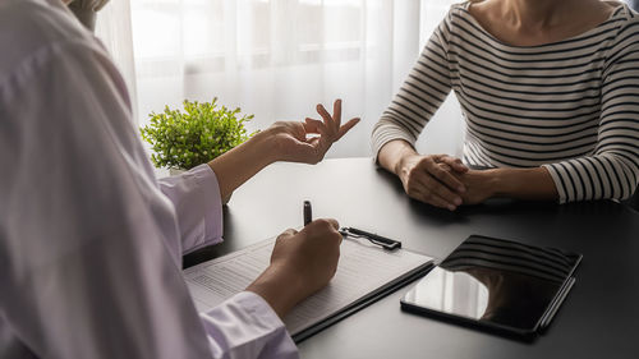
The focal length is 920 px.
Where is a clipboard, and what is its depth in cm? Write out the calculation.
Position in the image: (331, 298)
Endpoints: (188, 288), (431, 267)
Size in the image = sqrt((431 - 188)**2 + (288 - 267)**2) = 244 px
True size ~ 27.7 cm
Distance from the camera = focal length * true size / size in the image = 920 * 27.7 / 244 = 104.4 cm
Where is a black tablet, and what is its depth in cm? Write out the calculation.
Position in the image: (496, 286)
Endpoints: (404, 295), (574, 279)
Size in the image = sqrt((574 - 404)**2 + (295 - 279)**2) = 171 px
True size ~ 19.0 cm
Distance from the camera = focal length * true size / size in the image = 920 * 19.0 / 171 = 102.2 cm
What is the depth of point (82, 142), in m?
0.723
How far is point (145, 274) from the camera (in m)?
0.746
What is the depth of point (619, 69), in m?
1.464
